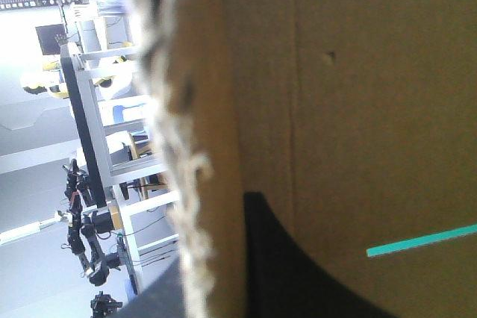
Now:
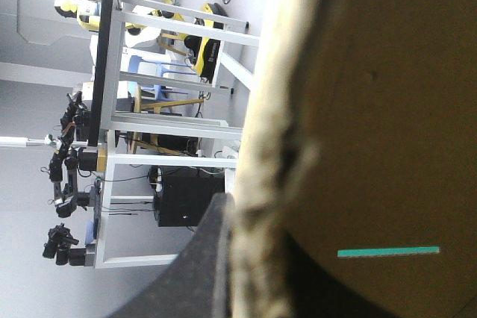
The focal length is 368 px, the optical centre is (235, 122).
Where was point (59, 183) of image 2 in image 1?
[83, 254]
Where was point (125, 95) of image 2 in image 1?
[120, 147]
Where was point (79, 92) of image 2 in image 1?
[73, 160]
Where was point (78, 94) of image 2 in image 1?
[73, 162]
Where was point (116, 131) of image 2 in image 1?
[121, 184]
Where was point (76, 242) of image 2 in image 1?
[120, 304]
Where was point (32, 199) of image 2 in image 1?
[66, 278]
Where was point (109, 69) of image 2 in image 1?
[91, 129]
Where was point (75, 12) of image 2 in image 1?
[43, 86]
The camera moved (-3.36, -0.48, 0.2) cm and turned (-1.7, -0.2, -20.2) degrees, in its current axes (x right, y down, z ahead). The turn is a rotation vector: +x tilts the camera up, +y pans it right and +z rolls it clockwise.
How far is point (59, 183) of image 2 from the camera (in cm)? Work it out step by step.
In image 1: (83, 254)
Lens distortion: small
Corrected for the turn = (83, 254) rotated by (1.7, 0.2, 20.2) degrees = (52, 182)
Shift in x = 52 - 59 = -7 px, too small to triangulate
Depth by eye ≈ 190.9 cm
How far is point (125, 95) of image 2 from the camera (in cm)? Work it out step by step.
In image 1: (120, 147)
Lens distortion: small
Corrected for the turn = (120, 147) rotated by (1.7, 0.2, 20.2) degrees = (122, 95)
Shift in x = 122 - 125 = -3 px, too small to triangulate
Depth by eye ≈ 346.8 cm
